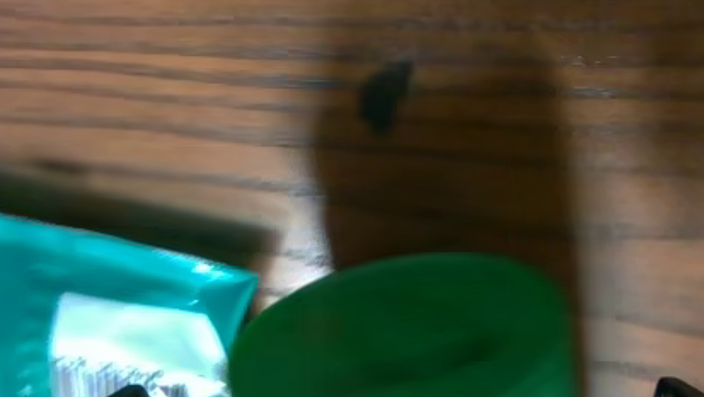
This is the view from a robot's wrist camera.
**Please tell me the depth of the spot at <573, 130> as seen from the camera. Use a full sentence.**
The depth at the spot at <573, 130> is 11.8 cm.

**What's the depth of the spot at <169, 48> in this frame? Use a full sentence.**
The distance from the camera to the spot at <169, 48> is 13.6 cm.

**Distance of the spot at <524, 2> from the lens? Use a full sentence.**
In camera coordinates, the spot at <524, 2> has a depth of 11.3 cm.

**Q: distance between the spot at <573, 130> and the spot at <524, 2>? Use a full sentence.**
The vector from the spot at <573, 130> to the spot at <524, 2> has a length of 2.9 cm.

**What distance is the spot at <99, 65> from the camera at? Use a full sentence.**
The spot at <99, 65> lies at roughly 14.2 cm from the camera.

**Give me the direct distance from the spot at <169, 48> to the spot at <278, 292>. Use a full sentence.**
The actual distance between the spot at <169, 48> and the spot at <278, 292> is close to 6.6 cm.

